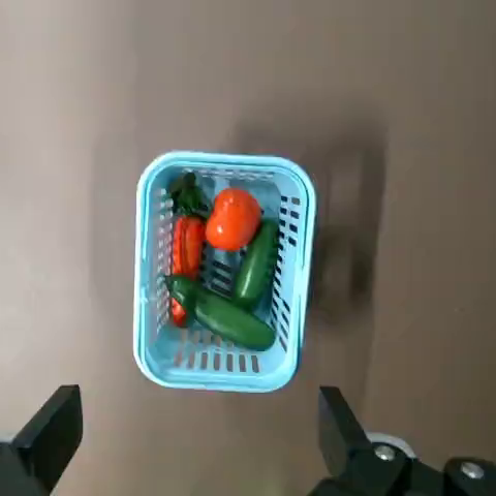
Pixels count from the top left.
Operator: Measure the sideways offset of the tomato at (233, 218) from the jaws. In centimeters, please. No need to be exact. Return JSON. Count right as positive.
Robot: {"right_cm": 2}
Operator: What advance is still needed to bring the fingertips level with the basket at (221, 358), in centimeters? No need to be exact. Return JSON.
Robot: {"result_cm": 36}
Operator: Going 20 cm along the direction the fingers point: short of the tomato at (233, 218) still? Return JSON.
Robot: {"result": true}
